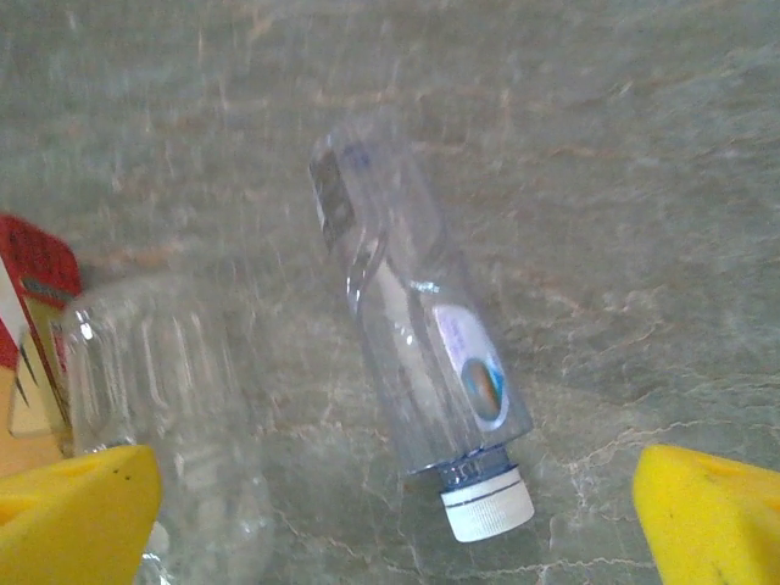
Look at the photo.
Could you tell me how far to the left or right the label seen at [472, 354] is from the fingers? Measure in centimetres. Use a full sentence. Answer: The off-center distance of the label seen at [472, 354] from the gripper centerline is 3.0 centimeters right.
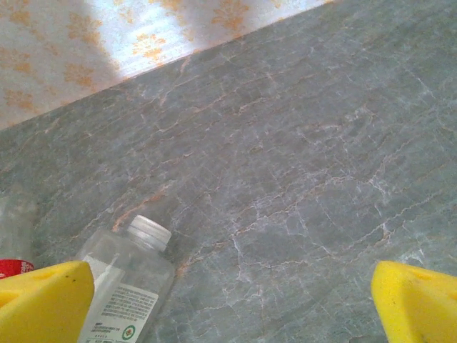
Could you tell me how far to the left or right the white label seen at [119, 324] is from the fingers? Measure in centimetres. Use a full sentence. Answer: The off-center distance of the white label seen at [119, 324] from the gripper centerline is 9.7 centimeters left.
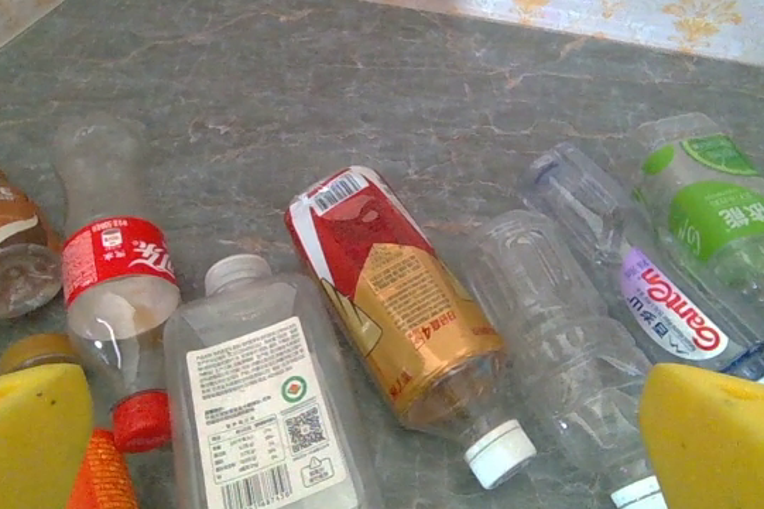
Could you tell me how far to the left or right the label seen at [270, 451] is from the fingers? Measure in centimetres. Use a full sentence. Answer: The off-center distance of the label seen at [270, 451] from the gripper centerline is 4.2 centimeters left.
